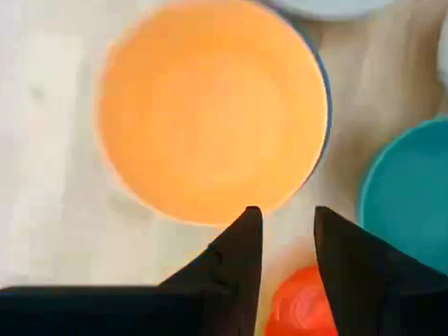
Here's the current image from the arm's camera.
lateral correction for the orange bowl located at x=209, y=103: Left
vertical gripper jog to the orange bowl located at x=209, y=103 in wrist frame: 0.010 m up
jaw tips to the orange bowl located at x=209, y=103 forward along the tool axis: 0.196 m
